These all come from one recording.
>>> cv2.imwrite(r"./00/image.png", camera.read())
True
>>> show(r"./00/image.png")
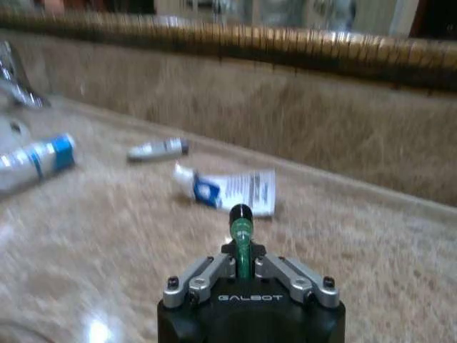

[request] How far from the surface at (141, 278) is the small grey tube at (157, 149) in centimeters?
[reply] About 22.7 centimetres apart.
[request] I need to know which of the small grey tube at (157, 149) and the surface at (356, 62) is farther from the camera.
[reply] Farther: the small grey tube at (157, 149)
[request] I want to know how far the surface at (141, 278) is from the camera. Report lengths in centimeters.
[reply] Roughly 23.9 centimetres.
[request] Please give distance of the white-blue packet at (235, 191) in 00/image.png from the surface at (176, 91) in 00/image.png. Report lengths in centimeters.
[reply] Somewhere around 26.1 centimetres.
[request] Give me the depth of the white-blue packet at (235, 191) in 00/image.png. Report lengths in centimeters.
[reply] Close to 34.3 centimetres.
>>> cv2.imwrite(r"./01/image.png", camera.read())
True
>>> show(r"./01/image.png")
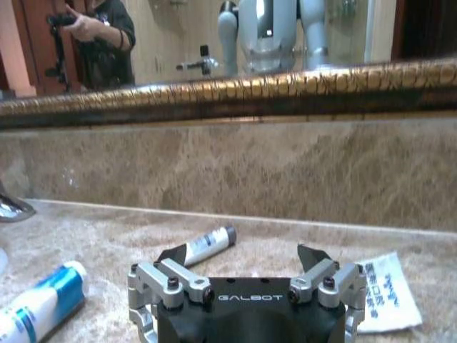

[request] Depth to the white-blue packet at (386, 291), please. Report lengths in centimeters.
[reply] 22.3 centimetres.
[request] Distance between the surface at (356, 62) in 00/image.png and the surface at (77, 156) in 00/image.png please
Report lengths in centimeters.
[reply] Looks like 49.1 centimetres.
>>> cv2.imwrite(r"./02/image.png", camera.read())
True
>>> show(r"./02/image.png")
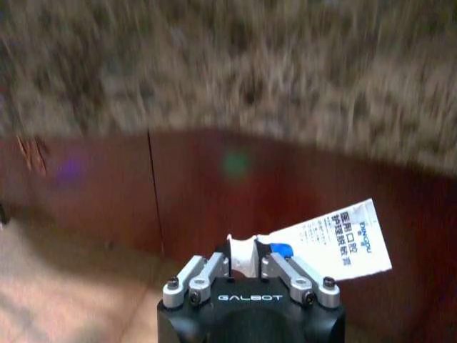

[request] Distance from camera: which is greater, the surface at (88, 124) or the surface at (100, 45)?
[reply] The surface at (88, 124), it's more distant.
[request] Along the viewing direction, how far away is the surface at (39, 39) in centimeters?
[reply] Approximately 31.9 centimetres.
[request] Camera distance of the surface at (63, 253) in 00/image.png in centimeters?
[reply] Estimated at 25.8 centimetres.
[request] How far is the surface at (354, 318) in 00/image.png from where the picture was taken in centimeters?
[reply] The depth is 21.9 centimetres.
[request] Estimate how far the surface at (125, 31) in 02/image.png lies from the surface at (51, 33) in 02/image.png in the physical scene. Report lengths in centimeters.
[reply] Close to 9.5 centimetres.
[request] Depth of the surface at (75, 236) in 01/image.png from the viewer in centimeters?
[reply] The surface at (75, 236) in 01/image.png sits about 40.0 centimetres away.
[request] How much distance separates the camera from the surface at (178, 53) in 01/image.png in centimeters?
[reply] Roughly 273.2 centimetres from the viewpoint.
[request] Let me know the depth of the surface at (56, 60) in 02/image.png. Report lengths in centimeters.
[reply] Somewhere near 33.7 centimetres.
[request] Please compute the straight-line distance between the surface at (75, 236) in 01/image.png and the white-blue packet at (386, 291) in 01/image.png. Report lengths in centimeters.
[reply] Roughly 45.4 centimetres in a straight line.
